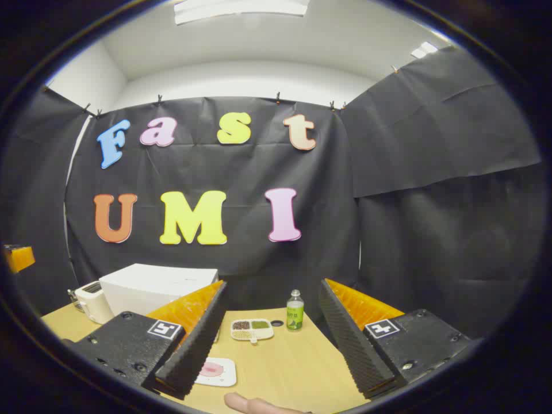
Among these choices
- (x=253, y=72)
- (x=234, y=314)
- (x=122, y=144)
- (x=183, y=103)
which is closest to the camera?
(x=234, y=314)

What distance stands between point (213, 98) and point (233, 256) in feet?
3.59

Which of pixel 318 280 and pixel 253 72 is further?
pixel 253 72

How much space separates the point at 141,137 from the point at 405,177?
141.8 centimetres

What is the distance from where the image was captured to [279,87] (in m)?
1.08

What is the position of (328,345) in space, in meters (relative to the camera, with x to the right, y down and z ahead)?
(0.186, 0.528, 0.435)

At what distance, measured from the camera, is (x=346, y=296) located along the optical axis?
109 millimetres

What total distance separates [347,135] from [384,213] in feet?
2.06

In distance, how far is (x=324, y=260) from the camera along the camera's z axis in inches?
37.99

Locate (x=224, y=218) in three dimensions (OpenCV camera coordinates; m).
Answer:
(-0.256, 0.066, 0.885)

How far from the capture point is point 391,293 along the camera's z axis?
0.68 m

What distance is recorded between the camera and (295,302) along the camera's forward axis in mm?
558

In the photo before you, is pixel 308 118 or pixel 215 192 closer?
pixel 215 192

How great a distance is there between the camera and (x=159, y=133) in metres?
0.84

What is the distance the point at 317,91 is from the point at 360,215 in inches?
43.55

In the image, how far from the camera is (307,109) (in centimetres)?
108.7

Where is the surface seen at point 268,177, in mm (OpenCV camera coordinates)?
(-40, -179, 962)

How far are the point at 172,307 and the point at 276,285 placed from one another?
90.0 cm

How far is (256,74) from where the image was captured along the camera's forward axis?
1.07 m

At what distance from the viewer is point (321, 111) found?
1.11 metres

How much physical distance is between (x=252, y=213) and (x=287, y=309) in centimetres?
54.2

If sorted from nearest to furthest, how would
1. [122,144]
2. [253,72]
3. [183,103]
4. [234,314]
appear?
1. [234,314]
2. [122,144]
3. [183,103]
4. [253,72]

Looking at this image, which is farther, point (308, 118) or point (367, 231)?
point (308, 118)
